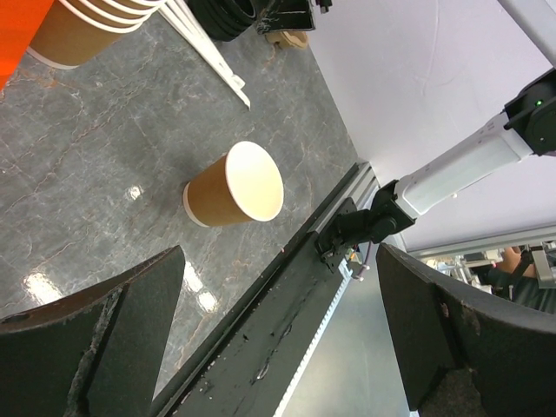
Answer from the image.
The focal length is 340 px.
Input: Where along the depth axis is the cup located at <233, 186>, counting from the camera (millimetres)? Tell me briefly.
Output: About 335 mm from the camera.
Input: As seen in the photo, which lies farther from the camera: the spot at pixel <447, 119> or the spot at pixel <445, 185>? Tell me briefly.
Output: The spot at pixel <447, 119> is the more distant one.
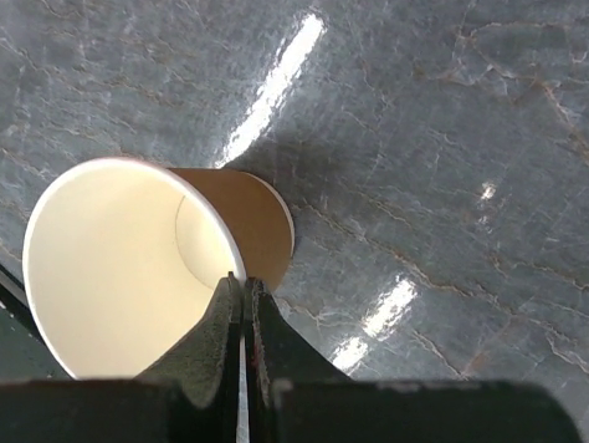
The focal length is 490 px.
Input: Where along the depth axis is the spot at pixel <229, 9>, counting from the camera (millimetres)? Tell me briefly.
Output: About 220 mm from the camera.
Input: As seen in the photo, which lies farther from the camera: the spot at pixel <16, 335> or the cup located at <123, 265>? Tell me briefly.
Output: The spot at pixel <16, 335> is the more distant one.
